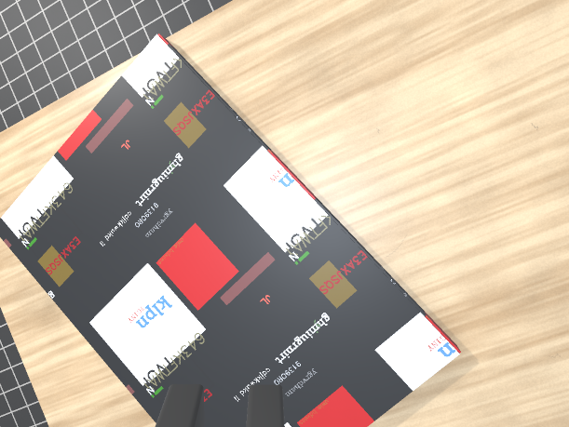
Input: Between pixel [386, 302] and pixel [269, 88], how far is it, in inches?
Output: Straight line: 5.0 in.
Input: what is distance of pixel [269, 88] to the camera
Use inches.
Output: It's about 8.2 in away.
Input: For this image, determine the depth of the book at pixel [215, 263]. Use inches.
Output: The book at pixel [215, 263] sits about 8.3 in away.
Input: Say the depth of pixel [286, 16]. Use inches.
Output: I'd estimate 8.1 in.
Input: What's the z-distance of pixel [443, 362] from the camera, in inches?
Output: Close to 7.5 in.
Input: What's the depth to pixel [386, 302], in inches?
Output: Estimated at 7.6 in.
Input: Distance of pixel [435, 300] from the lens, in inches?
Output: Somewhere near 7.8 in.
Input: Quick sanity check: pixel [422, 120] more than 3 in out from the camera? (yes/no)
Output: yes
